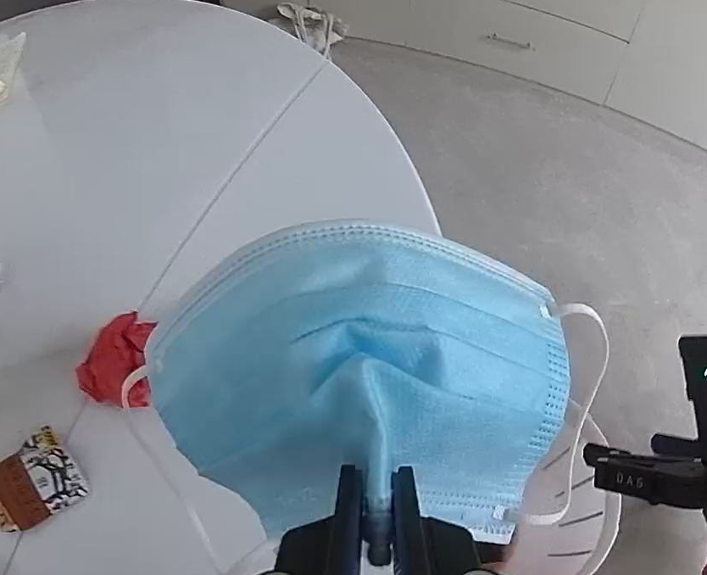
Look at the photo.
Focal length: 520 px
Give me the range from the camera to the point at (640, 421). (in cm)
109.9 cm.
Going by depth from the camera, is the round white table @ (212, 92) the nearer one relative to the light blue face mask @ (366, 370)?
no
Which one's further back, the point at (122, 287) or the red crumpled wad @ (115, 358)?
The point at (122, 287), it's more distant.
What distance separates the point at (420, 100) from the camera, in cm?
Close to 177.3 cm.
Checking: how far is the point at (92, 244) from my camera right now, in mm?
I'd estimate 371 mm.
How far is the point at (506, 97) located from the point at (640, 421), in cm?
125.9 cm or so.
